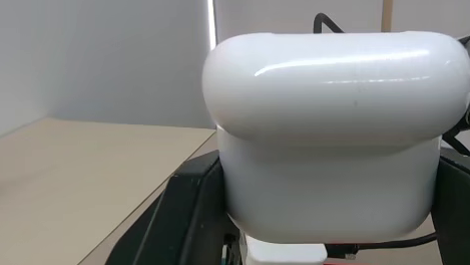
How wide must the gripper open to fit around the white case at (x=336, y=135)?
4.6 centimeters

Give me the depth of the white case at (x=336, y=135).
7.6 centimeters

